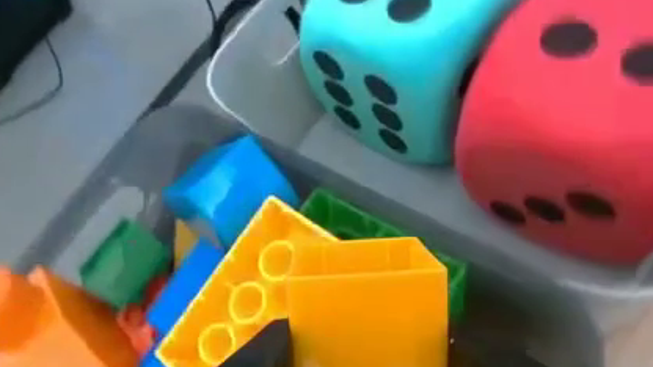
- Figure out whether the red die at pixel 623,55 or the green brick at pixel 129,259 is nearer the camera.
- the red die
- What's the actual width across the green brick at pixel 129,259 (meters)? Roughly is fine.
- 0.03 m
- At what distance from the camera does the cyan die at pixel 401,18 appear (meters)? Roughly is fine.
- 0.19 m
